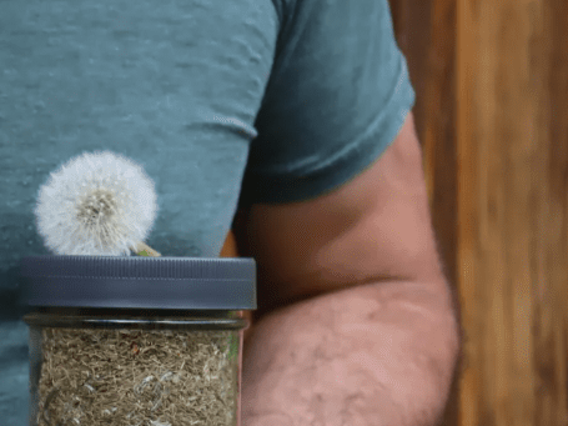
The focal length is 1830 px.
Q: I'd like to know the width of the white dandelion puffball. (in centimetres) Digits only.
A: 4.5
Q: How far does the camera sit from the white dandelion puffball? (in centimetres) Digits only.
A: 77.1
